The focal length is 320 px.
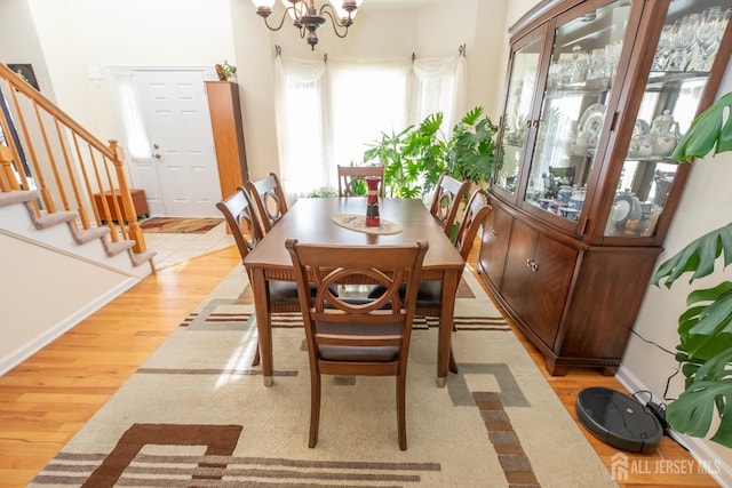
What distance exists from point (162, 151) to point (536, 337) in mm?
5041

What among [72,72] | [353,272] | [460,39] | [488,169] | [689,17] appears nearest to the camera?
[353,272]

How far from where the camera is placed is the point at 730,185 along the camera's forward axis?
1253 mm

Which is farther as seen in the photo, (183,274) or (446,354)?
(183,274)

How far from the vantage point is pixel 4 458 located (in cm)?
135

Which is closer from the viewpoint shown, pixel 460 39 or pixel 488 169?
pixel 488 169

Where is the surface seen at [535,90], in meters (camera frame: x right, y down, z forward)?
(1.06, -0.96, 2.00)

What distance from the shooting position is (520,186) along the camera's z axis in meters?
2.15

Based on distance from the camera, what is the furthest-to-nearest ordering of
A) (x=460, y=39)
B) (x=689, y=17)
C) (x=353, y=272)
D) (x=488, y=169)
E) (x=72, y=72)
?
(x=72, y=72)
(x=460, y=39)
(x=488, y=169)
(x=689, y=17)
(x=353, y=272)

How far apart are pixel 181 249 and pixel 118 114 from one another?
237 cm

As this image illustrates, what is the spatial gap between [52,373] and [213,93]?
289 cm

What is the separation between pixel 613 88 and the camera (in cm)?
143

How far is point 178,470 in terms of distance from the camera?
51.0 inches

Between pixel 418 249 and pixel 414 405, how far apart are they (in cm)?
98

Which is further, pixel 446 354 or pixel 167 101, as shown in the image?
pixel 167 101

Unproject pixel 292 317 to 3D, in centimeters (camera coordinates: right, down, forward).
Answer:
(-54, 53, 234)

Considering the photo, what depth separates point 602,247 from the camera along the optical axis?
155 centimetres

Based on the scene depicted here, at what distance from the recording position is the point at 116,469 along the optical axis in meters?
1.30

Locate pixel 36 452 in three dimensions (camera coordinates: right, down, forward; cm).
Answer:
(-141, 89, 137)

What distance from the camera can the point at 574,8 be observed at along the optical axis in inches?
64.3

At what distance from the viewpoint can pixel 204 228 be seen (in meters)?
4.34

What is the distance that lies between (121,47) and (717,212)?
588 cm

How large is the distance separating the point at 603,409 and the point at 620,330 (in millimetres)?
435
